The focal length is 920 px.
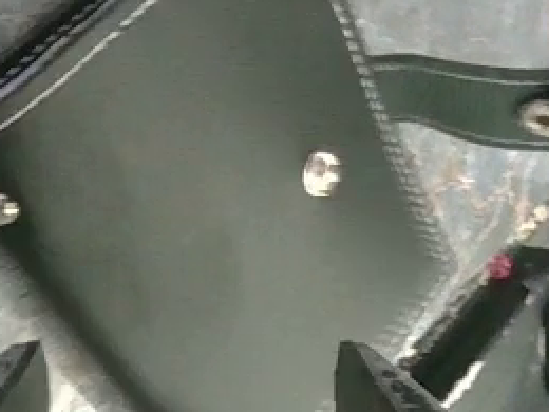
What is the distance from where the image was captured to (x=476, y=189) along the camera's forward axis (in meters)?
0.305

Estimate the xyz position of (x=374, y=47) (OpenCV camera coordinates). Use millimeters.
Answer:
(25, -41, 242)

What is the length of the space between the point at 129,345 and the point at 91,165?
0.119ft

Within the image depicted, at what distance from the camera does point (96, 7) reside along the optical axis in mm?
154

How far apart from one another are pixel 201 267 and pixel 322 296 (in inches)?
1.32

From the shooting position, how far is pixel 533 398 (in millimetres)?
378

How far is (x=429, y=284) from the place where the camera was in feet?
0.716

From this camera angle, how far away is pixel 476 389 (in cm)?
33.1

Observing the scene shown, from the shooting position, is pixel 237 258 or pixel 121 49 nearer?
pixel 121 49

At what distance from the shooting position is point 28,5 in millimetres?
153

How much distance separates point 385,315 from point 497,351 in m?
0.145

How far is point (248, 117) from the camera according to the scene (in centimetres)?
16.6

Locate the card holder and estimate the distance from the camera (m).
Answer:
(191, 186), 0.162 m

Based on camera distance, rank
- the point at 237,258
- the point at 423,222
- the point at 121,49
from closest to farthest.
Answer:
the point at 121,49 → the point at 237,258 → the point at 423,222

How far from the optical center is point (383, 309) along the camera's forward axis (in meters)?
0.206

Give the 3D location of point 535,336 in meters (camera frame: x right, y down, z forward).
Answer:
(0.102, 0.052, 0.369)

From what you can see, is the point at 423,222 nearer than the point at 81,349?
No

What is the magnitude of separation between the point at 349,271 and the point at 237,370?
0.033m
